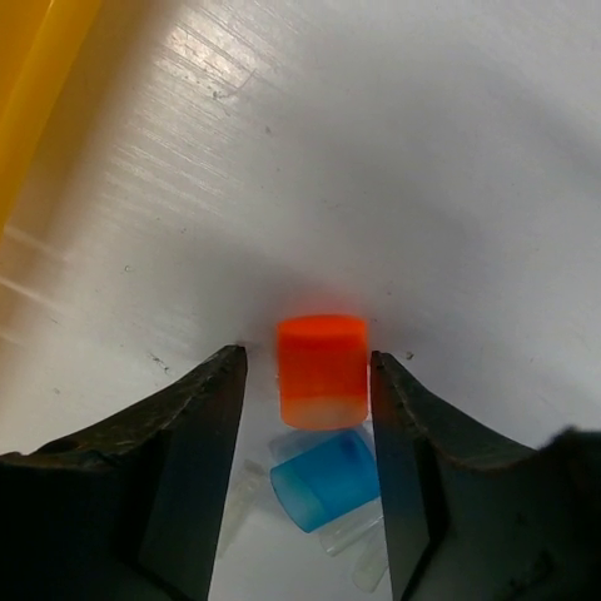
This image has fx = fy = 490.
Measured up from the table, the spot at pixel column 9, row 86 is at 1.3 inches.
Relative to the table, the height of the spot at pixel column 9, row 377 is 0.0 inches.
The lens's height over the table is 5.4 inches.
